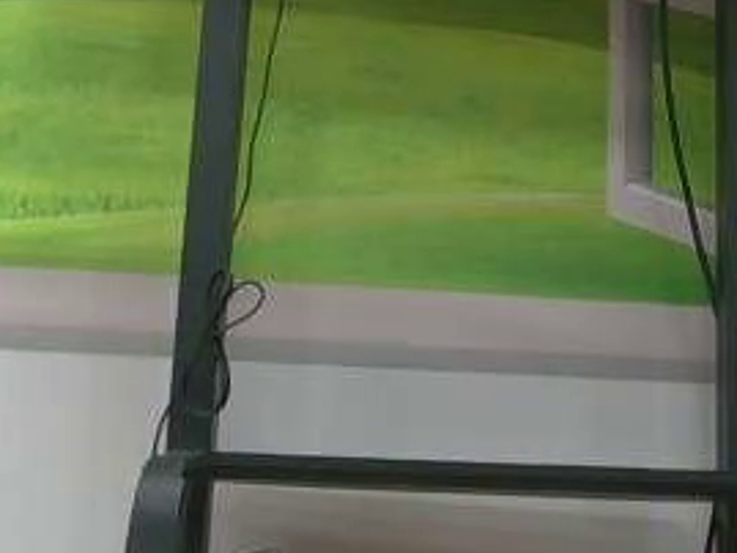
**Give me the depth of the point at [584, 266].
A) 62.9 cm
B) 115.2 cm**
B

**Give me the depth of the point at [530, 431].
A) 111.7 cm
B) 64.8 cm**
A

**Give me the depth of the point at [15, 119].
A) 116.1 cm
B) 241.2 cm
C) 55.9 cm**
A

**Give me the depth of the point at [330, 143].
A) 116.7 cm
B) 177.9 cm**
A

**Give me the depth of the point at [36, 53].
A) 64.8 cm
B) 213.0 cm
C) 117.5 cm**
C

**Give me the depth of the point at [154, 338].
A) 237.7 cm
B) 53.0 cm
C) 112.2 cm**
C

